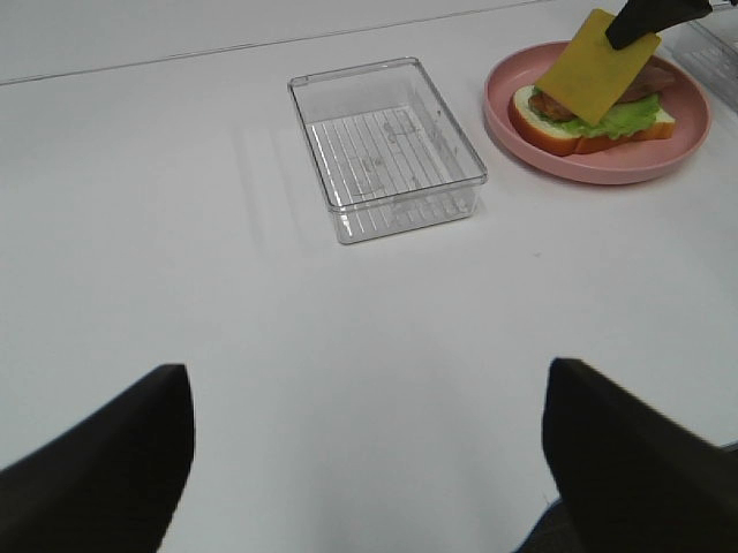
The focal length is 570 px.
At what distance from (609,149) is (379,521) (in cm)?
39.4

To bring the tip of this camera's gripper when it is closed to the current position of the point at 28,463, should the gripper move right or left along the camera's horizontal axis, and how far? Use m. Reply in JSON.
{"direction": "left", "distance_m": 0.047}

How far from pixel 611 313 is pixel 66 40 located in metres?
0.684

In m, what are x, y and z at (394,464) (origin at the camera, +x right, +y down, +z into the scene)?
(0.017, 0.133, 0.354)

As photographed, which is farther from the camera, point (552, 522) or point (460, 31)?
point (460, 31)

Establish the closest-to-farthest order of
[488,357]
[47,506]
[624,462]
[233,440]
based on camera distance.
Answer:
[47,506]
[624,462]
[233,440]
[488,357]

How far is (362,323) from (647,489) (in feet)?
1.129

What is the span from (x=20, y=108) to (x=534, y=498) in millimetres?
616

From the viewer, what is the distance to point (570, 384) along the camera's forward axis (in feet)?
0.353

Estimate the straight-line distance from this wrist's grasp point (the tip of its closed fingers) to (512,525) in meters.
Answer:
0.259

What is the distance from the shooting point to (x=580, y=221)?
487 millimetres

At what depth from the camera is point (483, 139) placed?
1.846 ft

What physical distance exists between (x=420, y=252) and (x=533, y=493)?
199mm

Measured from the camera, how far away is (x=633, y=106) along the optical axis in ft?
1.779

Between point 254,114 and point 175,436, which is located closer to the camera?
point 175,436

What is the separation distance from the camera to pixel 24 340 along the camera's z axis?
1.380 ft

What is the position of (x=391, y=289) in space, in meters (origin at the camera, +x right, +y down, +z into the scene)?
(0.019, 0.030, 0.444)

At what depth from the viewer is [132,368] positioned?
404 millimetres

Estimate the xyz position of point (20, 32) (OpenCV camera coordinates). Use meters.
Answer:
(-0.432, -0.273, 0.715)

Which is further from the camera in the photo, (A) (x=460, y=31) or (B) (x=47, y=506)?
(A) (x=460, y=31)

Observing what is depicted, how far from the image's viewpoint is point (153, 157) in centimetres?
55.4

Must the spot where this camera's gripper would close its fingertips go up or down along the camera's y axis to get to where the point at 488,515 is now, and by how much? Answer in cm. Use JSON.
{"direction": "down", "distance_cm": 12.2}

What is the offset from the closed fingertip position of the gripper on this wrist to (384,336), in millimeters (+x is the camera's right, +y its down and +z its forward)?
(13, 31, 295)

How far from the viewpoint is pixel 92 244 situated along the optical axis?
48.1 centimetres

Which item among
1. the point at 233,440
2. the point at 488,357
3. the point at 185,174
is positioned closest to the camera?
the point at 233,440

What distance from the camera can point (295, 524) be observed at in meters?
0.333

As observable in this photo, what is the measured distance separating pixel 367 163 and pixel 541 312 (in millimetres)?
218
